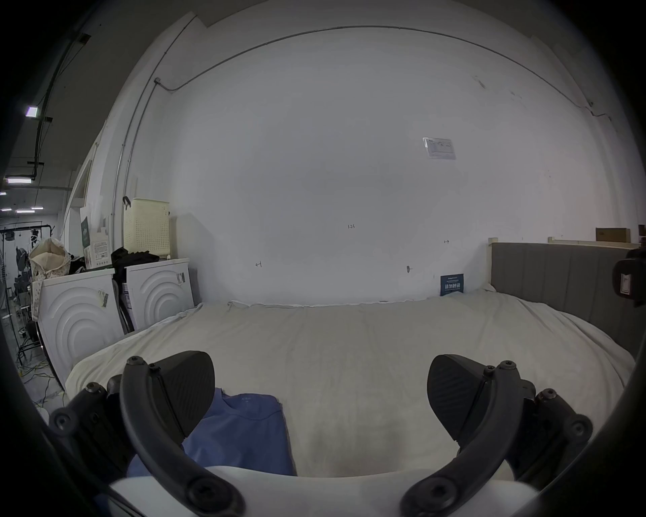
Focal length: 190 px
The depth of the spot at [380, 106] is 104 cm.
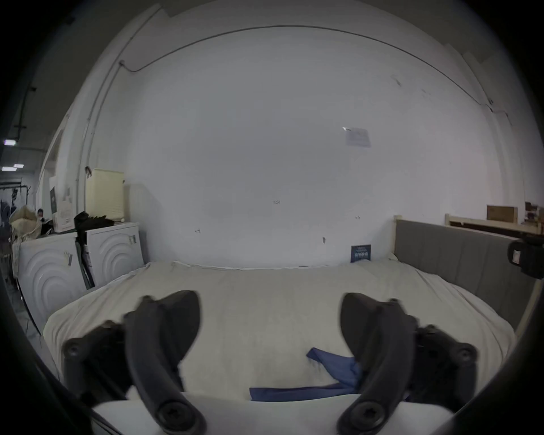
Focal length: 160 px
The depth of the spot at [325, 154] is 110 cm.
